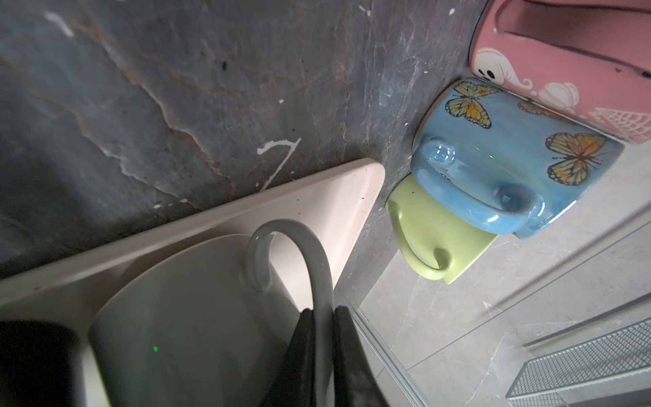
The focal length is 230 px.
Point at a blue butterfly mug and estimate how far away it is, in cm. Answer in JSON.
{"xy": [507, 163], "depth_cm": 16.0}
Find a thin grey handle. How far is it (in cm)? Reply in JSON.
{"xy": [317, 256], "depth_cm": 8.7}
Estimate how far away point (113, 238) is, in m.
0.090
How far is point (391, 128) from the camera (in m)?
0.181
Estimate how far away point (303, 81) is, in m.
0.103
